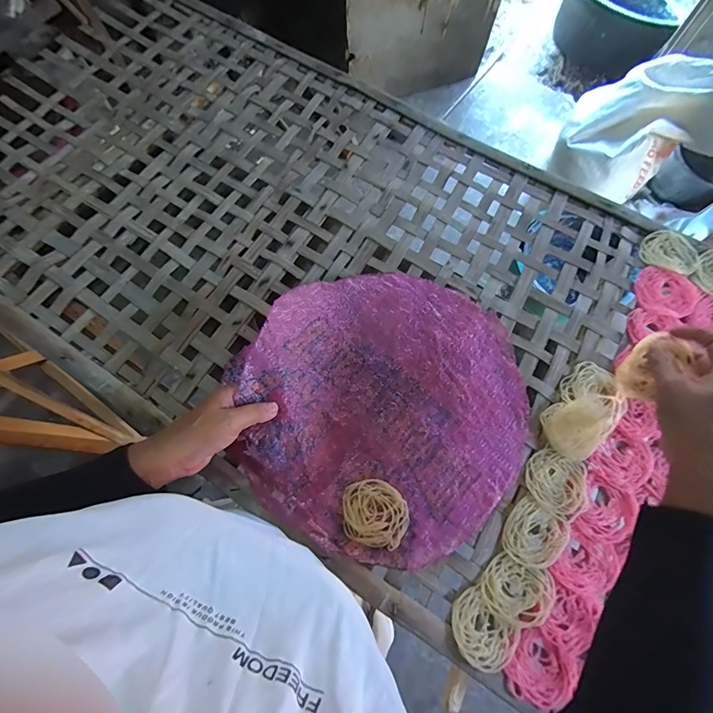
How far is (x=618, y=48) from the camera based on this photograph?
5.809 ft

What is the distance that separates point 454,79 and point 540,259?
172.1cm

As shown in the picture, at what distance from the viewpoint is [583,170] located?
1298 mm

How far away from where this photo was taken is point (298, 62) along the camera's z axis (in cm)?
65.8

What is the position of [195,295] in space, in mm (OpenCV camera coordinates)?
(-215, -82, 502)

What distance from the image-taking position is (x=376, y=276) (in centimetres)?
51.4

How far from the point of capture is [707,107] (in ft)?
3.804

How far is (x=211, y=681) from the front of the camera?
0.672 feet

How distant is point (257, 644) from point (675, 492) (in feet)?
1.076

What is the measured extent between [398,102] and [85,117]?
1.668ft

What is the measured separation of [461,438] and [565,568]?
0.170m

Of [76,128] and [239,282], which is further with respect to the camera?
[76,128]

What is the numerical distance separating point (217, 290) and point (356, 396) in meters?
0.241

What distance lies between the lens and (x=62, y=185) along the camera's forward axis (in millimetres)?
563

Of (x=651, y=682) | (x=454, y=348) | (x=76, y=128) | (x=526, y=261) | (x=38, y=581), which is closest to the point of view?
(x=38, y=581)

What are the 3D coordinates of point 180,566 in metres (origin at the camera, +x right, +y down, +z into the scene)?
(-0.125, 0.149, 0.265)

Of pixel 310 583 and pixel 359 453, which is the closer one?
pixel 310 583

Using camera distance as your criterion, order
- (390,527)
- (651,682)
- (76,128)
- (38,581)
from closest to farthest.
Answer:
1. (38,581)
2. (651,682)
3. (390,527)
4. (76,128)

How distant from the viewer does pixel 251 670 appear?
21.8cm

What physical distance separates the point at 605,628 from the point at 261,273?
51.7 centimetres

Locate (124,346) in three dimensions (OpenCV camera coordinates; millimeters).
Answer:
(-294, -13, 475)

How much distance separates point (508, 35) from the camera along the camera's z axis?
190.2 cm

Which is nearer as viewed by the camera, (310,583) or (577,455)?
(310,583)
